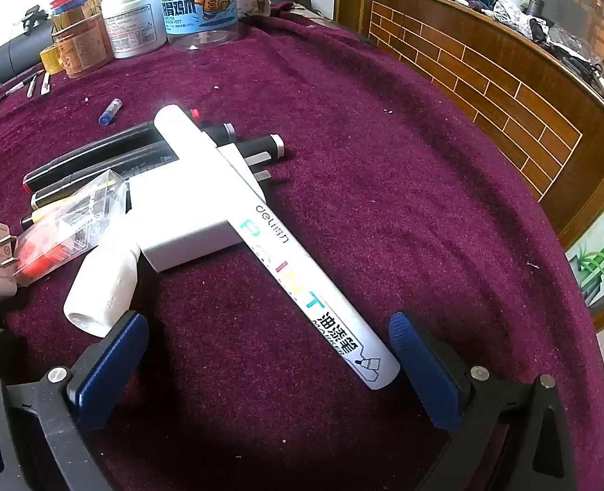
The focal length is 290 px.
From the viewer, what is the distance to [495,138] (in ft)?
1.972

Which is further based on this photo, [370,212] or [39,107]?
[39,107]

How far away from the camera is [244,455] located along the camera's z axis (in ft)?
0.271

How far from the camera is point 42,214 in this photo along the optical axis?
11.9 centimetres

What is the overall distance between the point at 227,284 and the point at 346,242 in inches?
2.34

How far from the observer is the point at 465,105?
65.0 centimetres

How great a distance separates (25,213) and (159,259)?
0.136m

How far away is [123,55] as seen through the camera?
10.52 inches

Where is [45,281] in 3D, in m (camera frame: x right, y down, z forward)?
(-0.137, 0.022, 0.106)

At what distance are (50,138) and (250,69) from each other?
0.209m

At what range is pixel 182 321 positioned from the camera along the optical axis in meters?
0.109

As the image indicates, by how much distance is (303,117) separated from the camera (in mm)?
193

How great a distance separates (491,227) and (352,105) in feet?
0.460

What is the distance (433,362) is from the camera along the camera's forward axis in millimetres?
78

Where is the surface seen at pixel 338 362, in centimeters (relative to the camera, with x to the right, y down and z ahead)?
(1.5, 4.6, 10.6)

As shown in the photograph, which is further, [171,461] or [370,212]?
[370,212]

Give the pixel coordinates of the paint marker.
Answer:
(282, 245)

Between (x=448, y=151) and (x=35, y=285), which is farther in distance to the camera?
(x=448, y=151)

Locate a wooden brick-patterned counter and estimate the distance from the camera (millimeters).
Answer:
[490, 79], 534 millimeters
